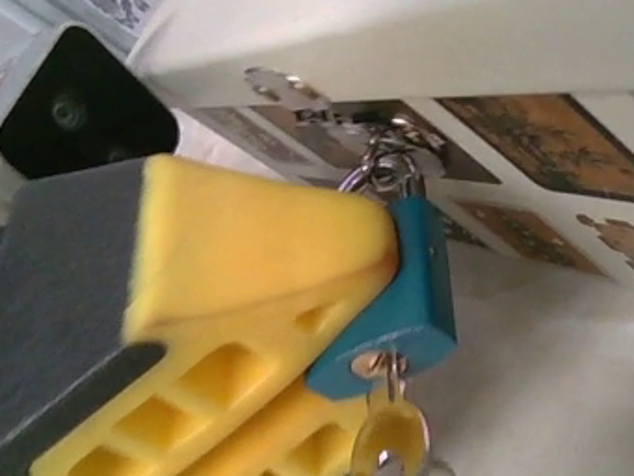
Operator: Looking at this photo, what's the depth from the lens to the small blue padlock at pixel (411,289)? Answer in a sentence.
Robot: The distance between the lens and the small blue padlock at pixel (411,289) is 4.0 inches.
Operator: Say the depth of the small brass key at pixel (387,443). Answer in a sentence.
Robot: The small brass key at pixel (387,443) has a depth from the camera of 4.3 inches.
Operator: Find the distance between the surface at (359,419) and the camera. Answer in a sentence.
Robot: The surface at (359,419) sits 4.7 inches from the camera.
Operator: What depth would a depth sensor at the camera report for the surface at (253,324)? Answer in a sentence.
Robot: The distance from the camera to the surface at (253,324) is 3.8 inches.
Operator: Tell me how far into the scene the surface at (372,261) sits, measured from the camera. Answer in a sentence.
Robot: The estimated depth of the surface at (372,261) from the camera is 4.0 inches.
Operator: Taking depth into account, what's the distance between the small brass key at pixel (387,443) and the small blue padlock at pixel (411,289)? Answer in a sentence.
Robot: Measured in 3D, the distance from the small brass key at pixel (387,443) to the small blue padlock at pixel (411,289) is 1.0 inches.
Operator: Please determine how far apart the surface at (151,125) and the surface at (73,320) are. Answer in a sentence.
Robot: The vector from the surface at (151,125) to the surface at (73,320) has a length of 4.0 inches.
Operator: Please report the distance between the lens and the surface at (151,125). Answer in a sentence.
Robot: In this image, the depth of the surface at (151,125) is roughly 7.5 inches.
